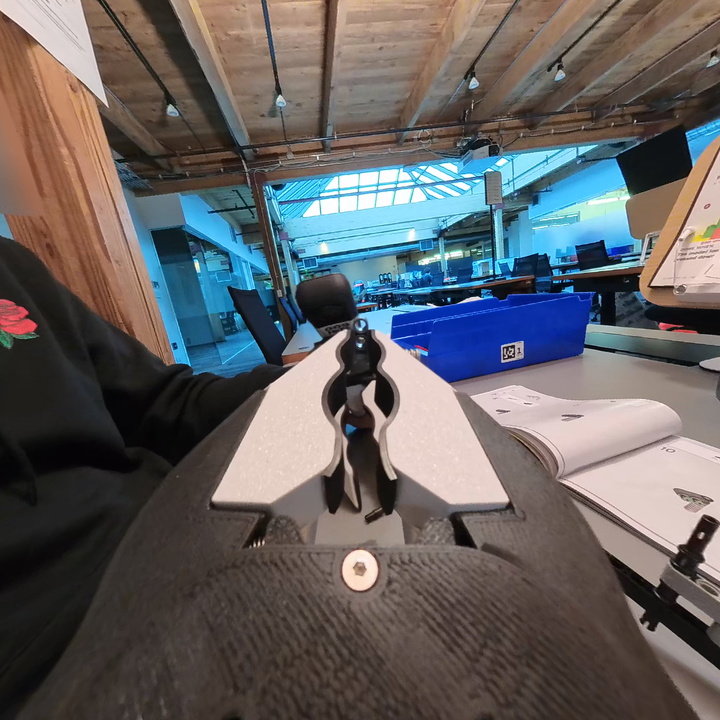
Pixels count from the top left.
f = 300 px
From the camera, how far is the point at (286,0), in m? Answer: 2.634 m.
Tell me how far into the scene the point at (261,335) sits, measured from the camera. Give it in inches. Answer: 51.8 in.
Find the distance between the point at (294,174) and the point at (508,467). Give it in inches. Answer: 226.1 in.
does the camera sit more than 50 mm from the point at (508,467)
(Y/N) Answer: Y.
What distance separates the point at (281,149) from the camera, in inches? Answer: 188.1 in.
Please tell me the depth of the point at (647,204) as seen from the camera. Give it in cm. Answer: 157.0 cm.
